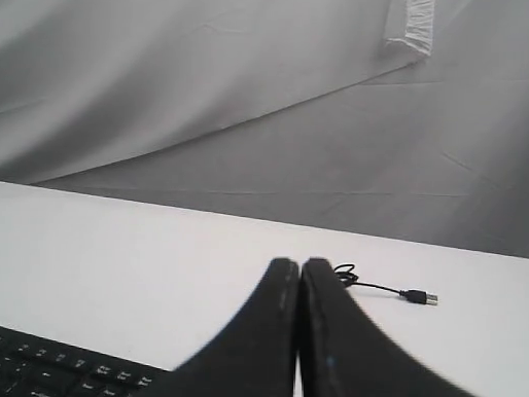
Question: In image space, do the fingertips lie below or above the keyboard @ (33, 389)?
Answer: above

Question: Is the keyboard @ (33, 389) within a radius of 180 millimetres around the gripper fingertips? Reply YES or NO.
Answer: NO

